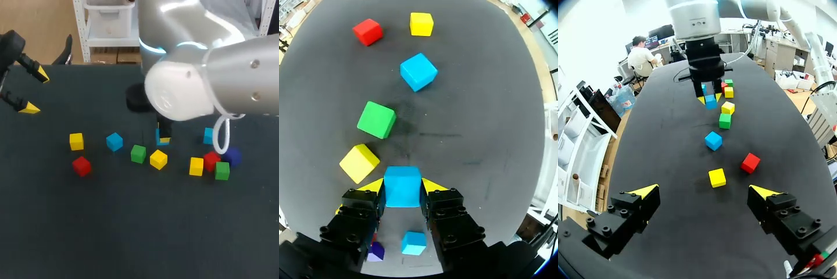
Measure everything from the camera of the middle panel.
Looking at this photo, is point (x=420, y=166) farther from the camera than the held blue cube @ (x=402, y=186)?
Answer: yes
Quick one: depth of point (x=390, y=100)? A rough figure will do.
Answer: 14 cm
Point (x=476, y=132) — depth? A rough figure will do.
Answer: 16 cm
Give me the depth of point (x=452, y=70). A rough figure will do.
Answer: 15 cm
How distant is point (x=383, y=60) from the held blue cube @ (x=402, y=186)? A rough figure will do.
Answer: 16 cm
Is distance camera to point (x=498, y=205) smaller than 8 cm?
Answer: no
